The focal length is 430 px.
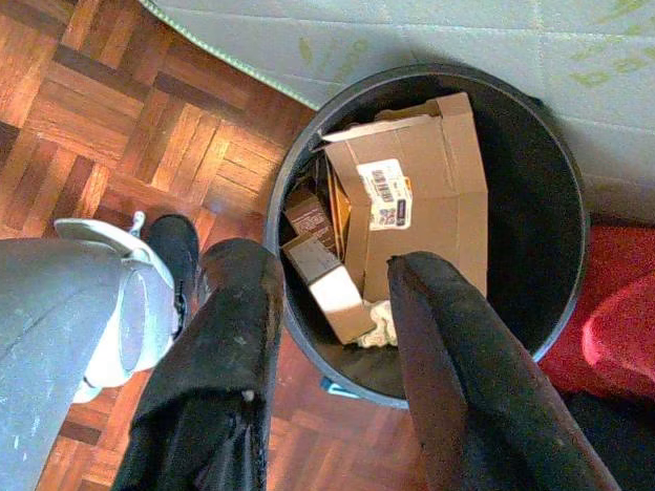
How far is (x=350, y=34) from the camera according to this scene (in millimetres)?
339

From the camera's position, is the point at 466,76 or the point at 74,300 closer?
the point at 74,300

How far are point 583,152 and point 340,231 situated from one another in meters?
0.24

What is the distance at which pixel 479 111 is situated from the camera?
37.4cm

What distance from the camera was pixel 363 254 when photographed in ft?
1.48

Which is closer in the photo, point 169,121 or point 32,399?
point 32,399

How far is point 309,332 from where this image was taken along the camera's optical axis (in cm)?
38.3

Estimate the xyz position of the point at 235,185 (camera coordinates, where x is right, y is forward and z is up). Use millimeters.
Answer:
(-136, 628, 90)

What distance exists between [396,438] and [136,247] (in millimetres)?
584

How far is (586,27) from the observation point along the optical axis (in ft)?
0.77

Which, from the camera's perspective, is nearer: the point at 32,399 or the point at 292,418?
the point at 32,399

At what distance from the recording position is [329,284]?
0.40 m

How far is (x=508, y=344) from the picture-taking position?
0.07 metres

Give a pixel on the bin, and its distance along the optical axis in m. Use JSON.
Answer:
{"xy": [556, 201], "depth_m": 0.381}

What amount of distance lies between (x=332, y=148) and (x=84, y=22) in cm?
42.2

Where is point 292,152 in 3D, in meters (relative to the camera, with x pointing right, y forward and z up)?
(-0.027, 0.327, 0.072)

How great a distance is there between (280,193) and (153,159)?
35.5cm

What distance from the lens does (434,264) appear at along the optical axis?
9.0 centimetres
